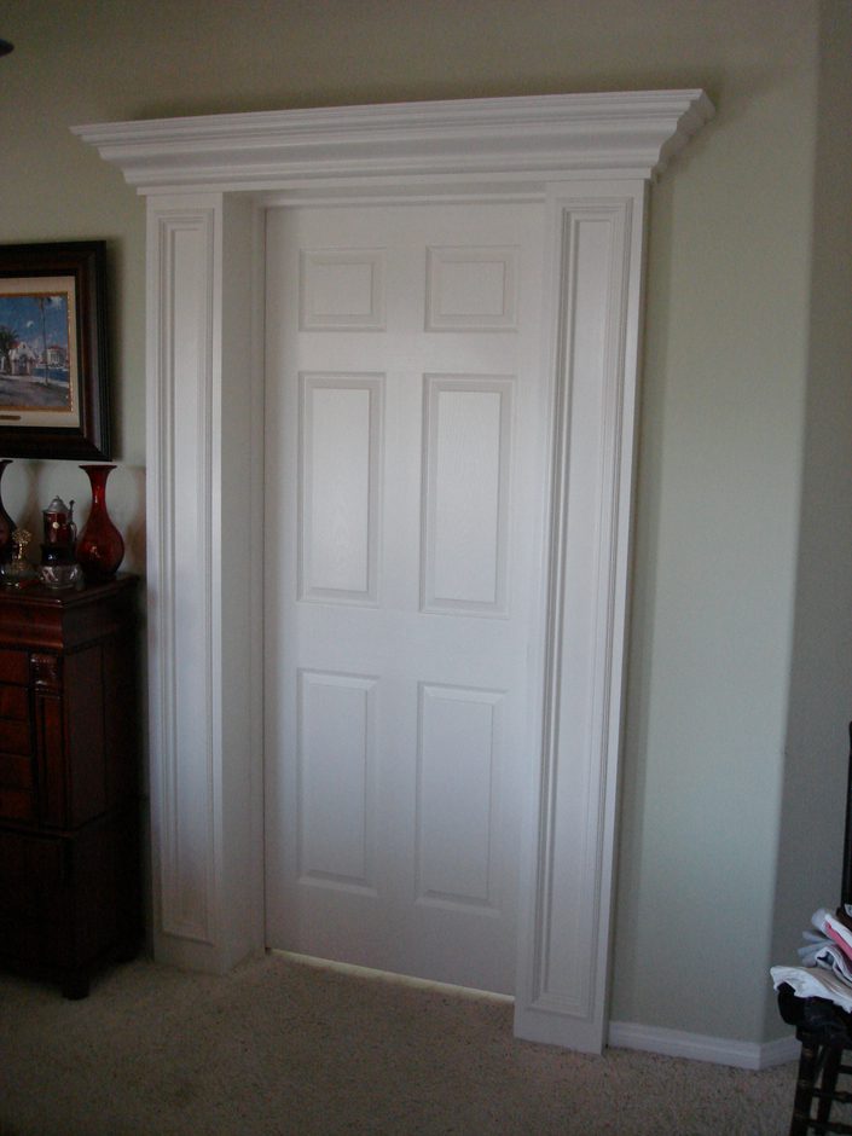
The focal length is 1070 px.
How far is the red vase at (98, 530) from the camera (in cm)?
278.1
